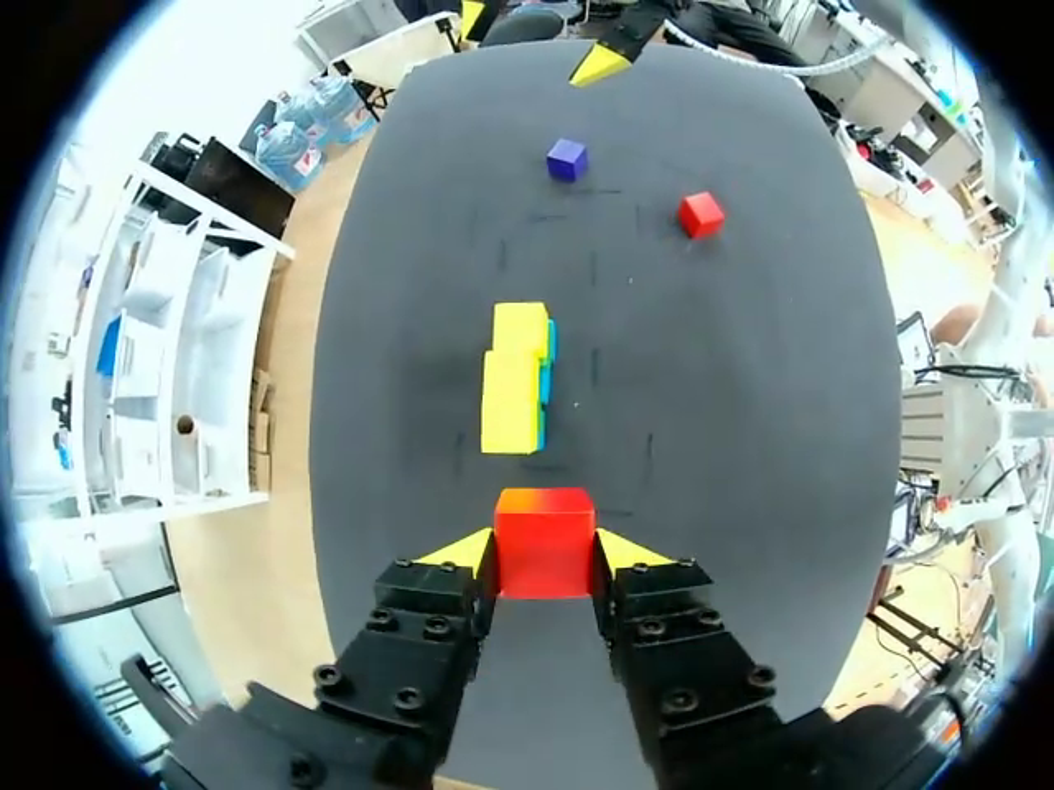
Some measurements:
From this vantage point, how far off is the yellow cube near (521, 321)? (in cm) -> 20.7
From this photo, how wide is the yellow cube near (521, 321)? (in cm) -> 3.3
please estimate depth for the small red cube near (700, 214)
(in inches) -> 10.0
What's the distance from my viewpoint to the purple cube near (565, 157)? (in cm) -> 27.3
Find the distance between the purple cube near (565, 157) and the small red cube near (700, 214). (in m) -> 0.139
